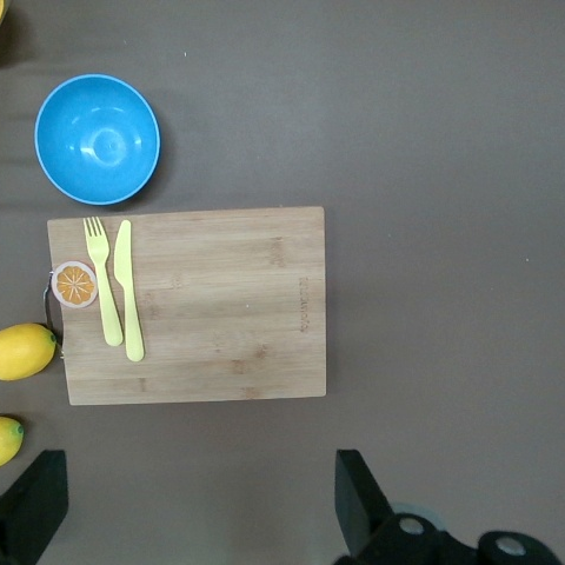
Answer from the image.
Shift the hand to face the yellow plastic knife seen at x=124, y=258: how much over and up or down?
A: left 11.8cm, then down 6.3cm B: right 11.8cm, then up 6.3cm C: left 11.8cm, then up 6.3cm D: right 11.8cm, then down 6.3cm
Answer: C
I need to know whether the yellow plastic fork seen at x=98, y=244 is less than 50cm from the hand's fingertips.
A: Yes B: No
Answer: A
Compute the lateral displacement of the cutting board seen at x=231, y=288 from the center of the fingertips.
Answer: right 1.0cm
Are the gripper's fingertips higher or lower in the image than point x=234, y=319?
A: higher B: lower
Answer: B
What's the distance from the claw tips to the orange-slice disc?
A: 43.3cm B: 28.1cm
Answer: A
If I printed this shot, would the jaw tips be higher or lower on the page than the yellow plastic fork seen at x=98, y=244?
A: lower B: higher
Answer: A
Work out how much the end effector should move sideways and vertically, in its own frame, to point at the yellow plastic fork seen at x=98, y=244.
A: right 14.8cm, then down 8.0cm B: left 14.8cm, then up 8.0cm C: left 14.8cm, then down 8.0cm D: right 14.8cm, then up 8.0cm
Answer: B
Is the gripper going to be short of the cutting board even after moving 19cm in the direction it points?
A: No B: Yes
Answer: B
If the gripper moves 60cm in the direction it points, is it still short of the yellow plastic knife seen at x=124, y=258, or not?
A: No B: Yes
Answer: A
